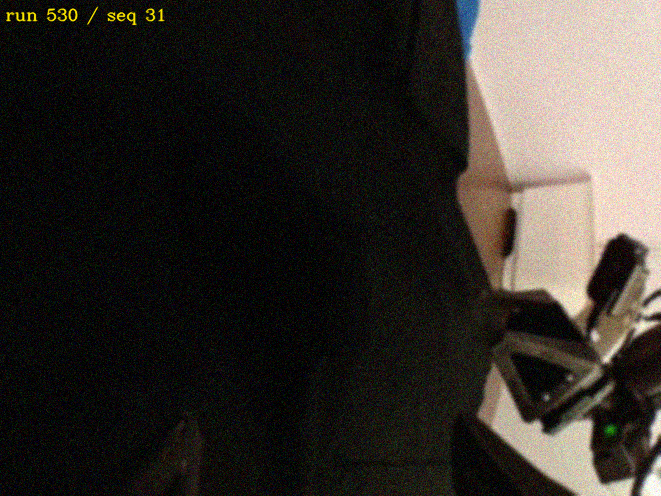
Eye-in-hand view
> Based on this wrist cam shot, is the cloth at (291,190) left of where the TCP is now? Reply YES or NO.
YES
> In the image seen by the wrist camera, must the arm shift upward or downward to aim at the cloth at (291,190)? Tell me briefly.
Looks like up.
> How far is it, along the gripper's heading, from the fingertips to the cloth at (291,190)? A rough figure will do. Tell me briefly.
I'd say 10 cm.
